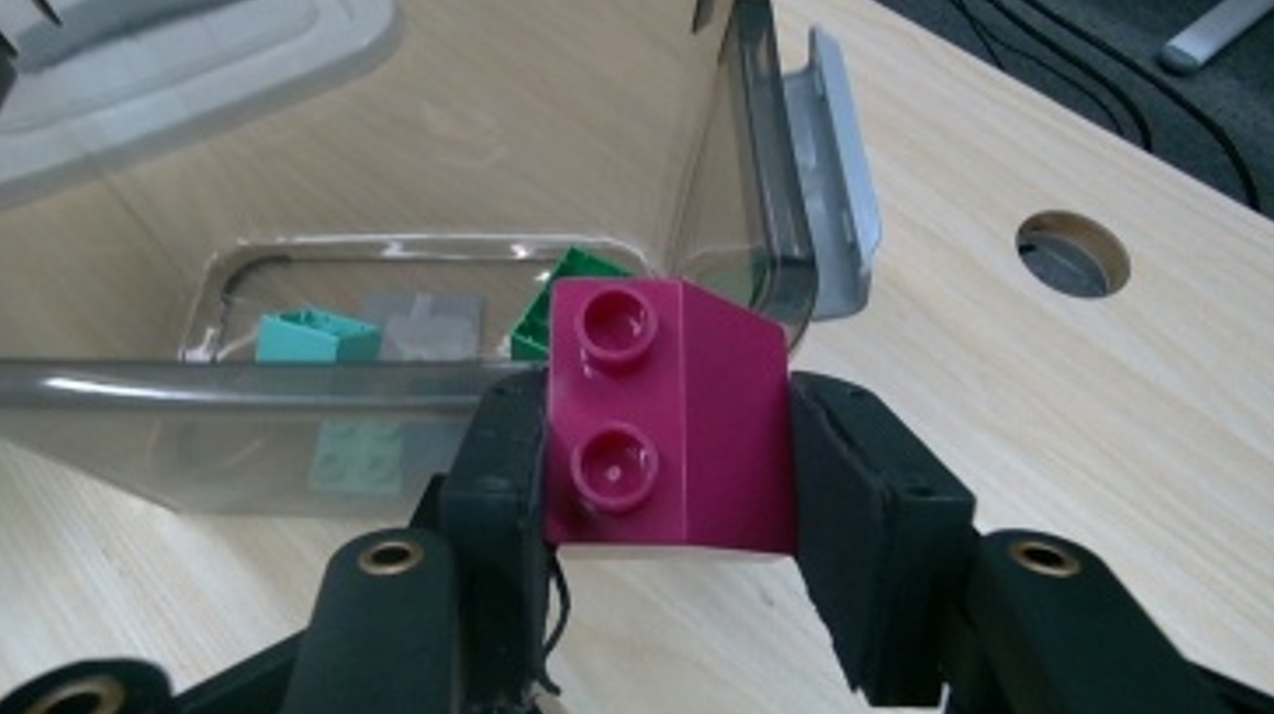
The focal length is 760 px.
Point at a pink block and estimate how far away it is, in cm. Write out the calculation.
Position in the image: (677, 421)
Edges: (668, 543), (677, 281)
Apparent size = √((677 − 668)² + (543 − 281)²) = 262 px
True size ≈ 3.1 cm
Depth = focal length × true size ÷ apparent size = 760 × 3.1 ÷ 262 = 9.0 cm
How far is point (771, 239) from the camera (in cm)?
17.5
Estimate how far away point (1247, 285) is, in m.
0.336
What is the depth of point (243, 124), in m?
0.287
